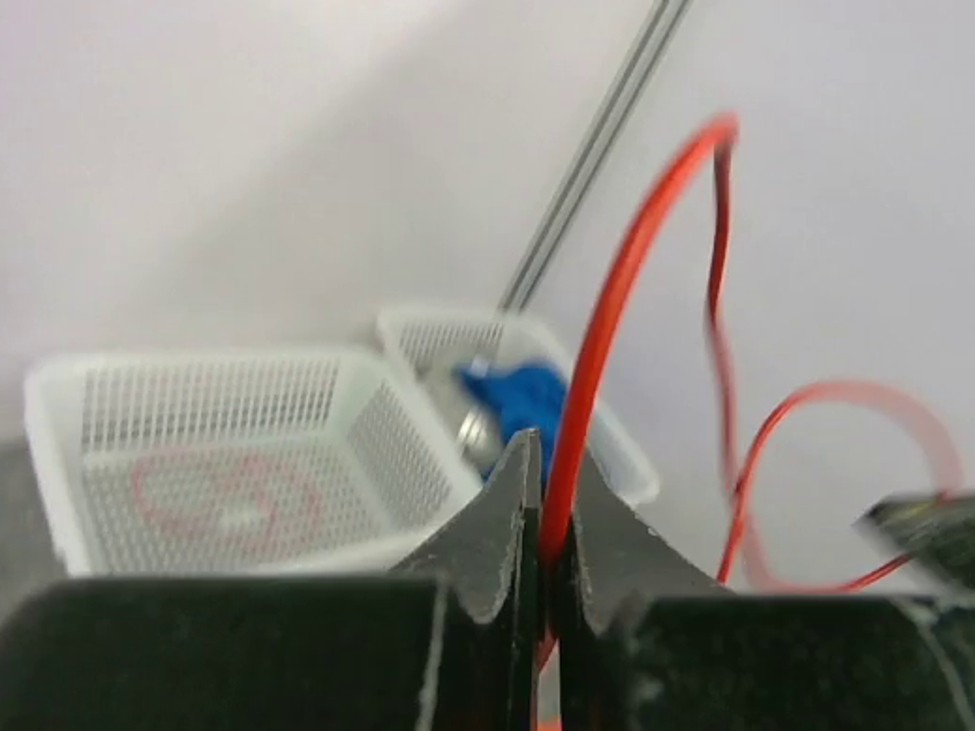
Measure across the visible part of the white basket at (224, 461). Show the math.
True span ≈ 37.1 cm
Opposite edges: (35, 463), (457, 457)
Apparent span = √((457 - 35)² + (463 - 457)²) = 422 px
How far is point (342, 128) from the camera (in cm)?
71.0
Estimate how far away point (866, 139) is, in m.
0.74
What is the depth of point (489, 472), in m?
0.84
